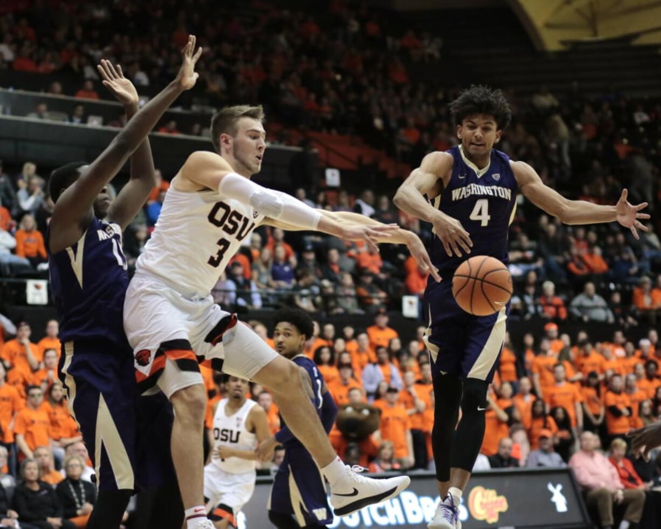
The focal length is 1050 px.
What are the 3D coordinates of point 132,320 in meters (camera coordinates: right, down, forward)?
(-1.06, 0.30, 5.62)

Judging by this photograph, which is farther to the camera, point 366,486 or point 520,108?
point 520,108

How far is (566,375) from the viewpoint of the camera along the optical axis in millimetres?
17547

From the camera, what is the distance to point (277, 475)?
8625 mm

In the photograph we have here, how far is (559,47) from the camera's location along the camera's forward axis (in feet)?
95.3

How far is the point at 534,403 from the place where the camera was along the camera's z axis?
1612 centimetres

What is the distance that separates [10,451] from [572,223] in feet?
25.6

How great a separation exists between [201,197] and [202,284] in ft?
1.61

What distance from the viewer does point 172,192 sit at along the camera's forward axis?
5930 millimetres

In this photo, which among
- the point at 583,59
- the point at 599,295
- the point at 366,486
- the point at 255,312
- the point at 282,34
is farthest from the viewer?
the point at 583,59

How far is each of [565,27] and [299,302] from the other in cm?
1544

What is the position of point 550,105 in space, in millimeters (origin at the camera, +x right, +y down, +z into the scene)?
(6159, -4432, 29328)

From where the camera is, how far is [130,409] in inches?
219

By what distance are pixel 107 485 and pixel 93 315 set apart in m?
0.91

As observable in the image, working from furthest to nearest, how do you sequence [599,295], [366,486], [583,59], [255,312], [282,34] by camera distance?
[583,59] > [282,34] > [599,295] > [255,312] > [366,486]

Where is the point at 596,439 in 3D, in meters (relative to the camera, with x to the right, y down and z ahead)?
(3.97, 2.61, 15.65)

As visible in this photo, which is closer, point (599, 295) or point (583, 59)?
point (599, 295)

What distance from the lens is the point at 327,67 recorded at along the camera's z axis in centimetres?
2689

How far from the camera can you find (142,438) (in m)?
5.64

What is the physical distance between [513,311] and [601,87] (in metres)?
15.1

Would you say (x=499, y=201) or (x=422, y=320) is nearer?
(x=499, y=201)

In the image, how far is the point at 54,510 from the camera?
10883 mm

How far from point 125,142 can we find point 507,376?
12571mm
